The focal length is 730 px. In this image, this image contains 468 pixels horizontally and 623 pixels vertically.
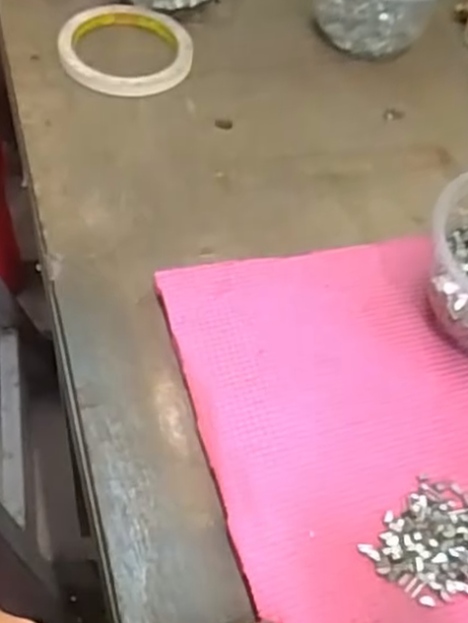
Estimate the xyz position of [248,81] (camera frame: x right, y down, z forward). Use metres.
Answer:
(0.010, -0.168, 0.556)

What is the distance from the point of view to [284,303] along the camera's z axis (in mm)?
423

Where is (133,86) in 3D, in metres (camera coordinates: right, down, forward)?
(-0.072, -0.159, 0.533)

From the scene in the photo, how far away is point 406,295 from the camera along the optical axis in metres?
0.438

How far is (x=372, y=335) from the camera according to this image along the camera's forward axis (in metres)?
0.424

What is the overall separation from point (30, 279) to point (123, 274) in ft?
3.088

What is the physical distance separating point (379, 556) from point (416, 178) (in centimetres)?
28.1

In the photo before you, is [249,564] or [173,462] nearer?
[249,564]

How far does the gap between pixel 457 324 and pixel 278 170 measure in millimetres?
180

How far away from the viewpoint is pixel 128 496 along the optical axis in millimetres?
353

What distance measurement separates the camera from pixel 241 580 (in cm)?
33.2

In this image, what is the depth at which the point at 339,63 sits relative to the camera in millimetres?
585

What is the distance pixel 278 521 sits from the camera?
0.343 meters

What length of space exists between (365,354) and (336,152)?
6.95 inches

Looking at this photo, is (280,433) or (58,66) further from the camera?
(58,66)

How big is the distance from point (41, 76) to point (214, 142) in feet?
0.445

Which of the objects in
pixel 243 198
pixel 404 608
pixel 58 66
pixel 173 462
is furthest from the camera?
pixel 58 66

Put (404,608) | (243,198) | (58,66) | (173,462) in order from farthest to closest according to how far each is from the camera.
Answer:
(58,66), (243,198), (173,462), (404,608)

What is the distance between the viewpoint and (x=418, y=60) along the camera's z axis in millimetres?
601

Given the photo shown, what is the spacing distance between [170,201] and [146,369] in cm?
13.5

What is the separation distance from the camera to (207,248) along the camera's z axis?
1.505ft

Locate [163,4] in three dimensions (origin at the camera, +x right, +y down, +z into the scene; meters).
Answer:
(-0.055, -0.235, 0.584)

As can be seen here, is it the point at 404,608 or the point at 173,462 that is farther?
the point at 173,462
